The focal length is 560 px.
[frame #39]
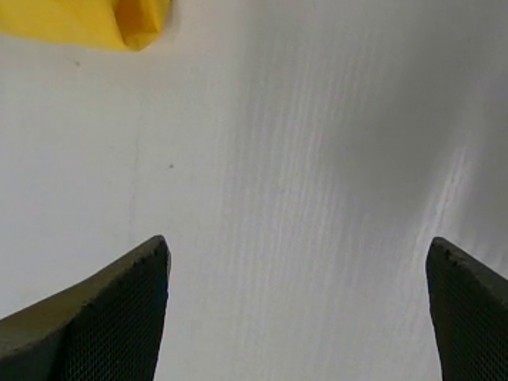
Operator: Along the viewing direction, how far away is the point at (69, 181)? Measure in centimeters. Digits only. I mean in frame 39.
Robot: 31.2
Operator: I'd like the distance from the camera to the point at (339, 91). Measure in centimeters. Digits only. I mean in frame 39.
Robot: 22.5
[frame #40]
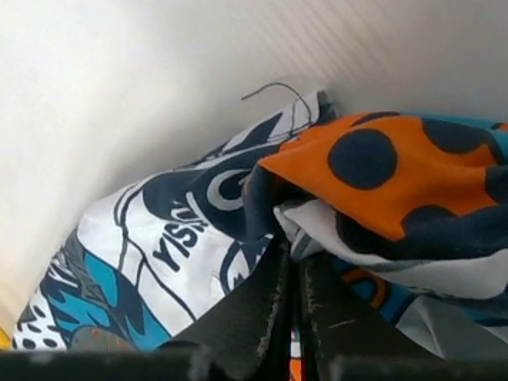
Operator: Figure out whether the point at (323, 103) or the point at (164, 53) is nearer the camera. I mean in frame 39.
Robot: point at (323, 103)
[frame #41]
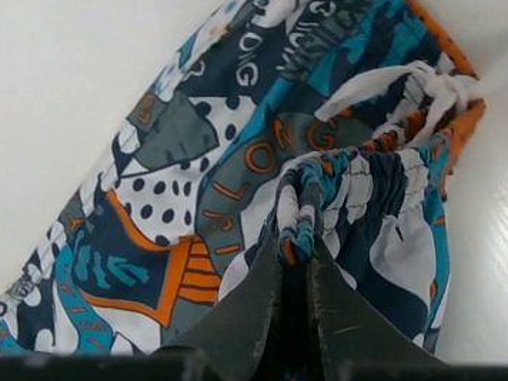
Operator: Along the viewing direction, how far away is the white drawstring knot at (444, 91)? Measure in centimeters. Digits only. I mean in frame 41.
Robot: 27.8
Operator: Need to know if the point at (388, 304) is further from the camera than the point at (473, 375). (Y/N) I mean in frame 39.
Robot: Y.
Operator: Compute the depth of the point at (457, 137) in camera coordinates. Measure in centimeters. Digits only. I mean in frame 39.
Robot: 20.3
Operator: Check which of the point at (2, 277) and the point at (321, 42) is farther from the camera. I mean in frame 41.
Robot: point at (2, 277)
